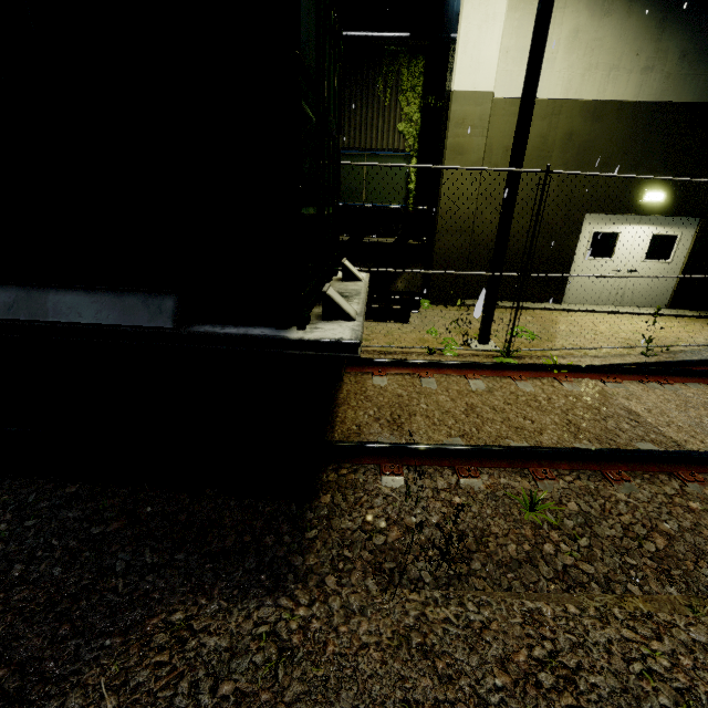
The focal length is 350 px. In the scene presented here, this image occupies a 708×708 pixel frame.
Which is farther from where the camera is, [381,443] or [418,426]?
[418,426]

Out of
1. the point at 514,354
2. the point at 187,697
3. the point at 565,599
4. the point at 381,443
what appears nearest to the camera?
the point at 187,697

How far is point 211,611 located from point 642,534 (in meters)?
3.32

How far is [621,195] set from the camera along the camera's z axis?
9.23 metres

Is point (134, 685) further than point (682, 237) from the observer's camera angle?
No

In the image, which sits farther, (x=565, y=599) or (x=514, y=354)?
(x=514, y=354)

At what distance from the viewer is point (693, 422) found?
4.42 m

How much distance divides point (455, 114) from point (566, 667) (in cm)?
986

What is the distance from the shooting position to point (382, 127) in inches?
411

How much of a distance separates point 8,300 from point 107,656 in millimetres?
2515

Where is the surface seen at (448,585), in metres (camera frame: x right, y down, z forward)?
(0.67, 1.64, 2.51)

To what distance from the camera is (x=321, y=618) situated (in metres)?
2.24

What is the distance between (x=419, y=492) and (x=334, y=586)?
107 centimetres

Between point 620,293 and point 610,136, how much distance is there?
416cm

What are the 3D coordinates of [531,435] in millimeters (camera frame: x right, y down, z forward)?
(2020, 925, 4027)

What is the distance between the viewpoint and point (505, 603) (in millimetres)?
2404

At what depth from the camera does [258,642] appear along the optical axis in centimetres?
209

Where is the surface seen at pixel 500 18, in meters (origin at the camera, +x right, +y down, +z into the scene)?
(3.17, -7.27, 7.66)

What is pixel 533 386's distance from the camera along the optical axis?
16.9 feet

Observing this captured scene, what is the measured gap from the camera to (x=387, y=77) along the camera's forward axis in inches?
392

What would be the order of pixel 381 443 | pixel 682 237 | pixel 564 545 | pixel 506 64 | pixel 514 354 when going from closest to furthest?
pixel 564 545 → pixel 381 443 → pixel 514 354 → pixel 506 64 → pixel 682 237

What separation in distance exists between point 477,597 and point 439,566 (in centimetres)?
30

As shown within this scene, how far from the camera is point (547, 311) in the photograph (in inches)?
390
